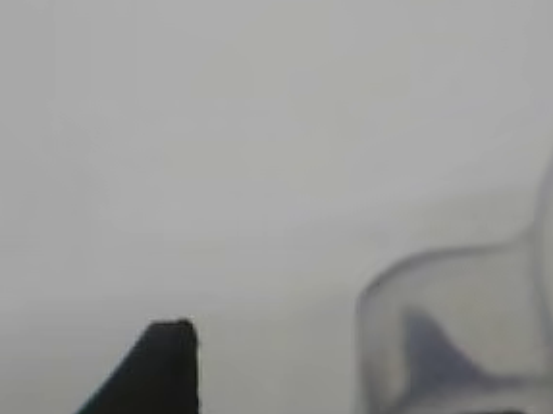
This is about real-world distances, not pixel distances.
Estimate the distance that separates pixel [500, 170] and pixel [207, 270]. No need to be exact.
75 mm.
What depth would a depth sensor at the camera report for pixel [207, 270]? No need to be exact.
224 mm.
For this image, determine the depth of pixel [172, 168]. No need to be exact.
250 mm.
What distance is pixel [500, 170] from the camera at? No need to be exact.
240 mm.
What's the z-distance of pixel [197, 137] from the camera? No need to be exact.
258 mm.
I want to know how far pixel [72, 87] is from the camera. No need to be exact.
278 mm.
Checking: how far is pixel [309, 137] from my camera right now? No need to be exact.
254 mm.
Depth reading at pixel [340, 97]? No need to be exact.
265 mm.
